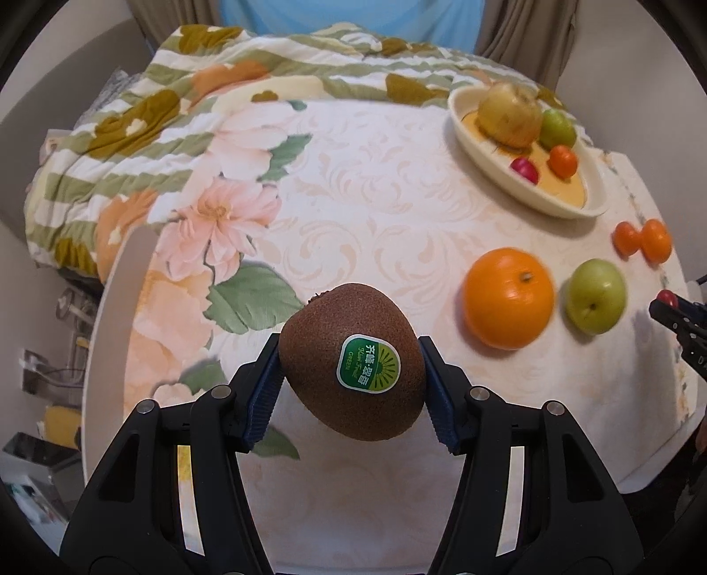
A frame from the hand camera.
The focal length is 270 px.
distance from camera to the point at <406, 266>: 173 mm
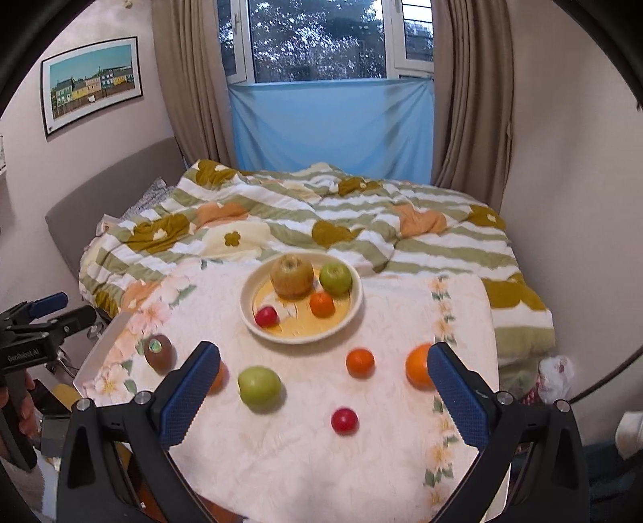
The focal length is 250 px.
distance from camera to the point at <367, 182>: 1217 mm
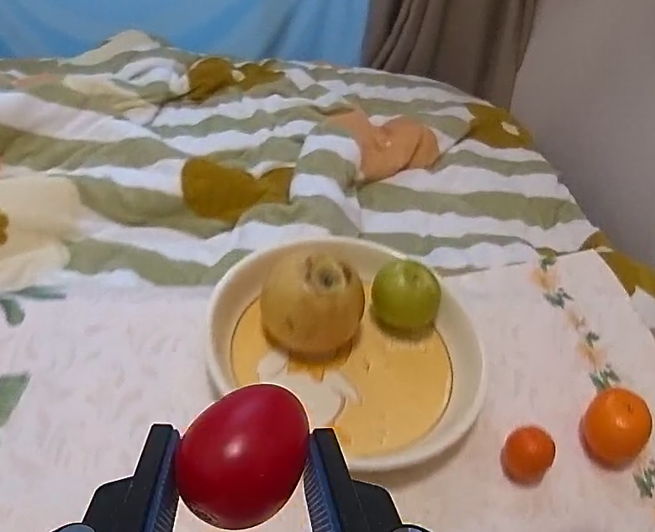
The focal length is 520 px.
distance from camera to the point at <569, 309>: 465 mm
